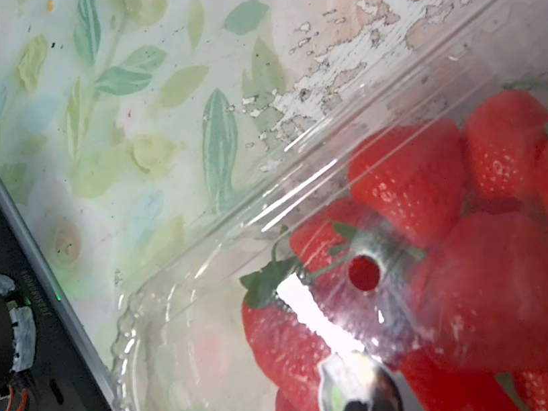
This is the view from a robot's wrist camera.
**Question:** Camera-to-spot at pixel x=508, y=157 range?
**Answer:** About 13.0 cm.

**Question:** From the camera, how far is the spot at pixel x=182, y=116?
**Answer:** About 25.4 cm.

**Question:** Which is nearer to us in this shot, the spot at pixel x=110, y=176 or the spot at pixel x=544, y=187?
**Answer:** The spot at pixel x=544, y=187.

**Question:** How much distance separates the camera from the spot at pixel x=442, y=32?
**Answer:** About 17.3 cm.

